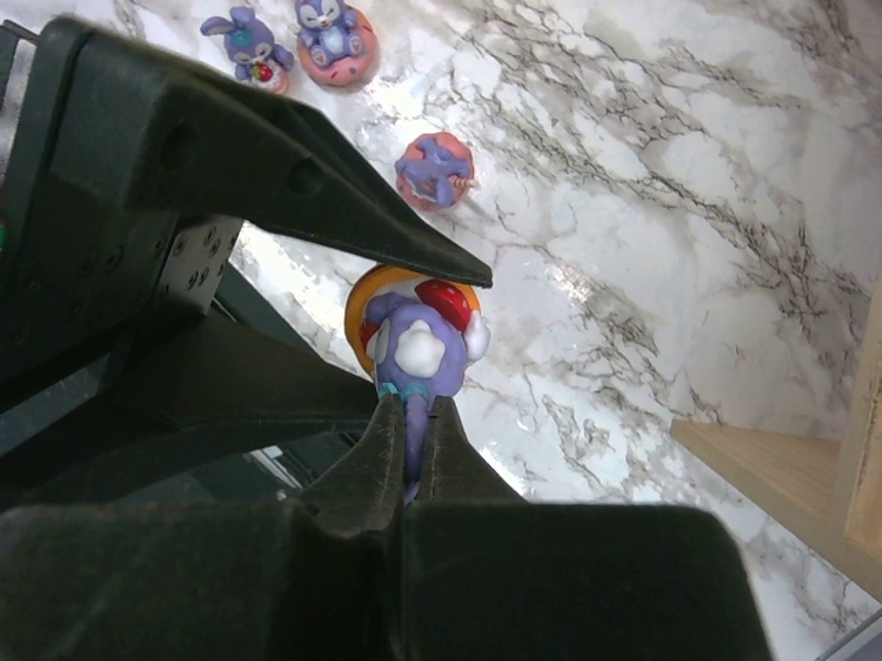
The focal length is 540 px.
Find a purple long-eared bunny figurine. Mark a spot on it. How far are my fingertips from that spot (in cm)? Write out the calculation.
Where the fingertips would meet: at (422, 405), depth ≈ 14.9 cm
Purple long-eared bunny figurine: at (262, 61), depth ≈ 41.5 cm
Forward = object depth - fingertip depth = 41.5 - 14.9 = 26.6 cm
Right of the fingertips ≈ -13.5 cm
Down from the fingertips ≈ -23.0 cm
Distance = √(forward² + right² + down²) = √(26.6² + (-13.5)² + (-23.0)²) = 37.7 cm
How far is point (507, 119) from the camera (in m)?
0.44
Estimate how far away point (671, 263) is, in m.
0.44
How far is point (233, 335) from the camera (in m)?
0.19
